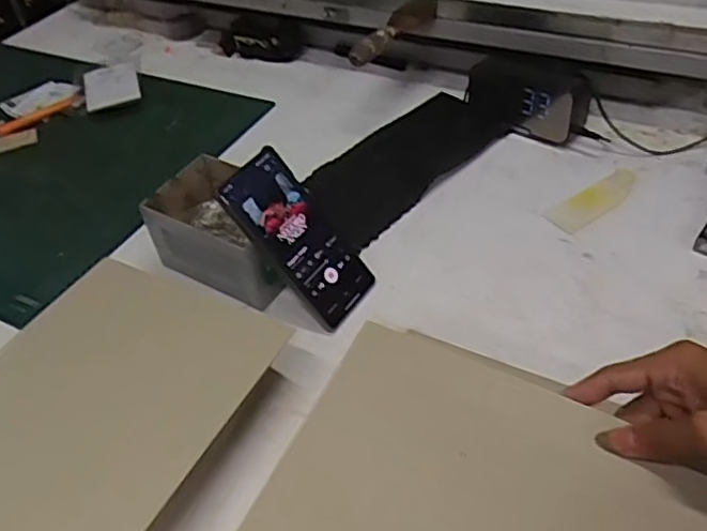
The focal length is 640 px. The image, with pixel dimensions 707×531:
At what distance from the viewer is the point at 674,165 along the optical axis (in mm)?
699

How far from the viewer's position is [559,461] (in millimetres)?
387

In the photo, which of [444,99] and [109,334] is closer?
[109,334]

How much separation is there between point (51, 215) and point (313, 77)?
428 millimetres

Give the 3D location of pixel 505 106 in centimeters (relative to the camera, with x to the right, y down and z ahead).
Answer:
(18.2, -19.1, 76.8)

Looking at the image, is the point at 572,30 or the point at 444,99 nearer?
the point at 572,30

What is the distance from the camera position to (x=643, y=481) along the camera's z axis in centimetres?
37.1

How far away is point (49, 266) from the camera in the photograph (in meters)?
0.69

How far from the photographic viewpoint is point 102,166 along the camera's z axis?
0.81 meters

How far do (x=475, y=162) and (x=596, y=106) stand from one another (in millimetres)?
174

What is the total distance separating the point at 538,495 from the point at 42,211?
0.64 m

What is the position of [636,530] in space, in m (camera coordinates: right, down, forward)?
(0.157, 0.146, 0.353)

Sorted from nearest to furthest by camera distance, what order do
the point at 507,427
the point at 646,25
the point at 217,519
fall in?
1. the point at 507,427
2. the point at 217,519
3. the point at 646,25

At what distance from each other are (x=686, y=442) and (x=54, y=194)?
2.342 ft

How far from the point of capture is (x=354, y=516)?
380 millimetres

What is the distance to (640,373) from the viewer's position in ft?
1.24

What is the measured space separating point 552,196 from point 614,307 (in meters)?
0.17

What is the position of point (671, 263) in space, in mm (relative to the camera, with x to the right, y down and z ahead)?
(299, -2, 601)

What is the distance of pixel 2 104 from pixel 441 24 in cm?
67.1

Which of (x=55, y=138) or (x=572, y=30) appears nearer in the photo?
(x=572, y=30)

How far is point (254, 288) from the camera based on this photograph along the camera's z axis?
0.59 metres

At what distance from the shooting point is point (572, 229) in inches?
25.50

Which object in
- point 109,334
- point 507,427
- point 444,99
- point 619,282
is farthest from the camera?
point 444,99
